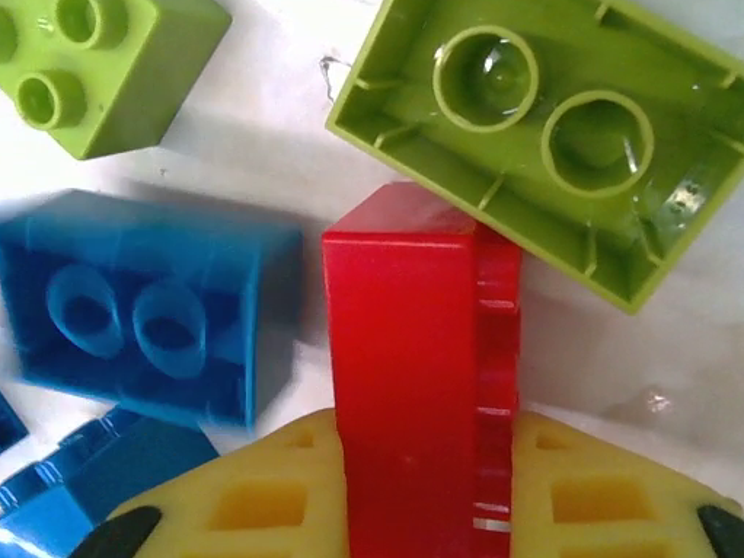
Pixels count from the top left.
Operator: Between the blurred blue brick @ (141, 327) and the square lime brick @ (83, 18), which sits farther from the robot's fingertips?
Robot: The square lime brick.
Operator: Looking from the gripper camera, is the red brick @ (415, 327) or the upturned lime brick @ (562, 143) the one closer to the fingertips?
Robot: The red brick.
